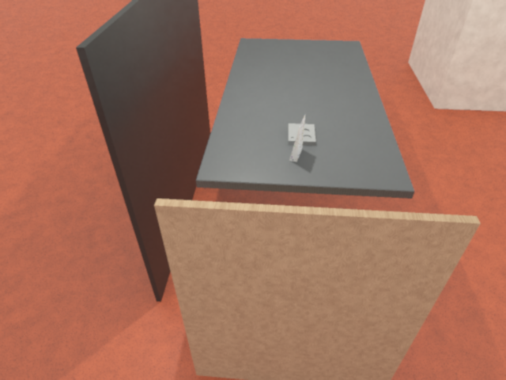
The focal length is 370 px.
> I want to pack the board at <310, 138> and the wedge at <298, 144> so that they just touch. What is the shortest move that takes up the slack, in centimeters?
1.7 cm.
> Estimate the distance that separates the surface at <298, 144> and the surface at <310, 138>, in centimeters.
13.3 cm.
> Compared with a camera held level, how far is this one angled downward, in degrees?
41°.
